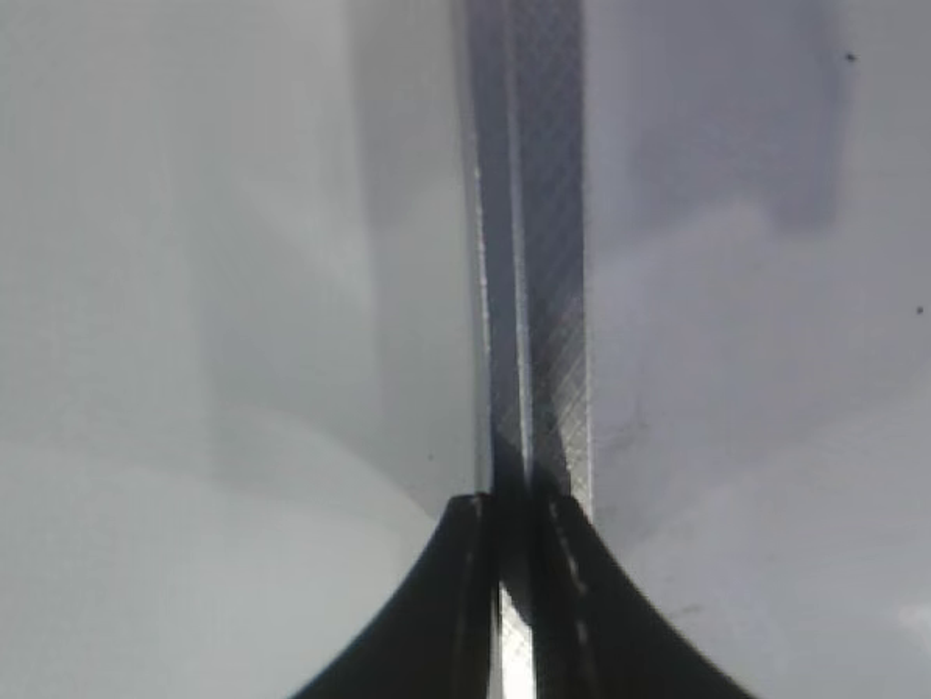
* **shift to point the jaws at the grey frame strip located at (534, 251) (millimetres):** 2 right; 48 up
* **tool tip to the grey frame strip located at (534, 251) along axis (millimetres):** 14
